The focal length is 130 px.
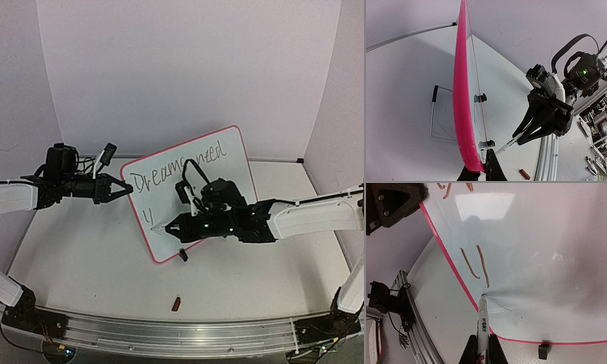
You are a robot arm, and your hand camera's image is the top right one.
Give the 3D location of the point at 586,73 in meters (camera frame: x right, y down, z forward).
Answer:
(0.186, -0.027, 0.178)

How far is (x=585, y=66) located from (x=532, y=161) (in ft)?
1.111

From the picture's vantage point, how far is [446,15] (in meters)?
0.661

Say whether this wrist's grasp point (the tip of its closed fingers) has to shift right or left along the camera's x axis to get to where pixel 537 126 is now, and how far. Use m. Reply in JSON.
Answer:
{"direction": "right", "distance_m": 0.093}

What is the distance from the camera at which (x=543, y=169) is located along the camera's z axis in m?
0.343

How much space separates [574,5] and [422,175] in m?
0.906

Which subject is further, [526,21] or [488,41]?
[488,41]

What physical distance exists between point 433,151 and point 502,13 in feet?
2.473

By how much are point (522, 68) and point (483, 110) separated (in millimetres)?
500

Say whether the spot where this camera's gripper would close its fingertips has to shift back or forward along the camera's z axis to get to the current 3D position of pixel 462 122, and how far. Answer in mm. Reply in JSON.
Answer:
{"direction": "back", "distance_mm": 52}

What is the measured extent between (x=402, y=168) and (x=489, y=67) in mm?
523

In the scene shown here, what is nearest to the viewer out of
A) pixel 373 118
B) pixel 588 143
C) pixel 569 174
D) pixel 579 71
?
pixel 579 71

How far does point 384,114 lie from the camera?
24.5 centimetres

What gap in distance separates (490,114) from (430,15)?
0.562m

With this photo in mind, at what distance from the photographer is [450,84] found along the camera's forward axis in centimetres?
41.7

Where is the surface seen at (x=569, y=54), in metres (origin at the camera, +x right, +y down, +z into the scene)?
(0.487, -0.190, 0.595)

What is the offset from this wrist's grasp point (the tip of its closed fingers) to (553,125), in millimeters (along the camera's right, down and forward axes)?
(132, 18, 118)

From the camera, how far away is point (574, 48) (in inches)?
22.27

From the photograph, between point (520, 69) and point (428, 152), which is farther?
point (520, 69)

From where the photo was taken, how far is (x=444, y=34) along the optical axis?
0.617 metres

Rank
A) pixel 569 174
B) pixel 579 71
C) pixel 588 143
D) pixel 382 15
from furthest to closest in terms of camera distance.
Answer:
1. pixel 588 143
2. pixel 569 174
3. pixel 382 15
4. pixel 579 71

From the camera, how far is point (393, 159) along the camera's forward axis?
0.641 feet

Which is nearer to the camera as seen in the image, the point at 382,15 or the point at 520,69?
the point at 382,15

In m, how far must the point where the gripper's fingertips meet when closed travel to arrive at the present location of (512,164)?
0.299

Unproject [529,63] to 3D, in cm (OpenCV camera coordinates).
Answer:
(28.6, -15.6, 75.4)

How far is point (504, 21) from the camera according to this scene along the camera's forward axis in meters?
0.685

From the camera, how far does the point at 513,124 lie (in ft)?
1.426
